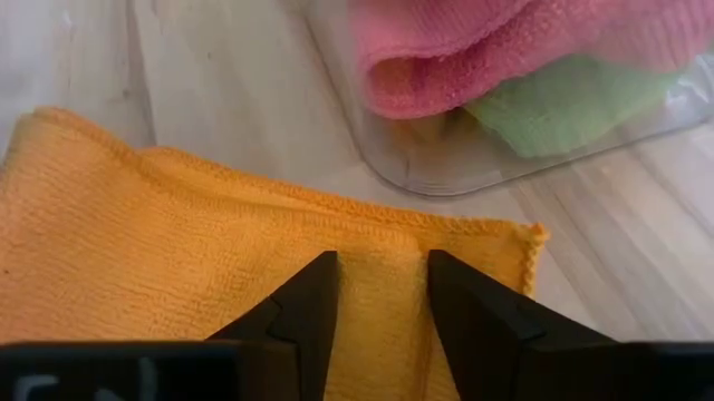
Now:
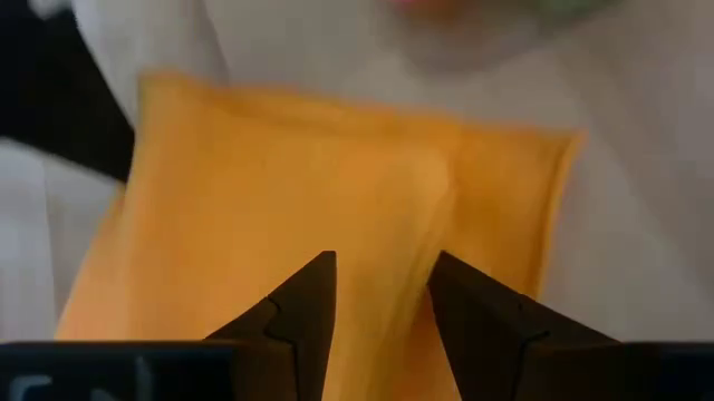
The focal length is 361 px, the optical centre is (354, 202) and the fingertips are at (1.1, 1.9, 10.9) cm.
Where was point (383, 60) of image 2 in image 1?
[349, 172]
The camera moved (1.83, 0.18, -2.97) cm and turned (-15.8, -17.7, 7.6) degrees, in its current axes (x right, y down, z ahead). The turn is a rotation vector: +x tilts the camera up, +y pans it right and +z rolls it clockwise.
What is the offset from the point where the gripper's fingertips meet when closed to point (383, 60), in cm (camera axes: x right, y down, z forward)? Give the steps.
In image 1: (349, 172)
Lens distortion: small
Without the rotation = (349, 172) rotated by (15.8, 17.7, -7.6) degrees = (456, 55)
Parallax in x = 456 - 383 = 73 px
Pixels from centre = 456 - 354 = 102 px
Depth = (focal length * move right - pixels from centre * move ahead) / parallax = (361 * 1.83 - 102 * (-2.97)) / 73 = (660.63 - (-302.94)) / 73 = 963.57 / 73 = 13.2 cm
Right of the camera = (x - centre x) * depth / focal length = (383 - 354) * 13.2 / 361 = 1.1 cm
Down from the camera = (y - centre y) * depth / focal length = (60 - 202) * 13.2 / 361 = -5.2 cm
Offset = (right, down, depth) - fingertips = (1.1, -5.2, 13.2) - (1.1, 1.9, 10.9) = (0.0, -7.1, 2.3) cm
Would the fingertips close on that exact spot? no
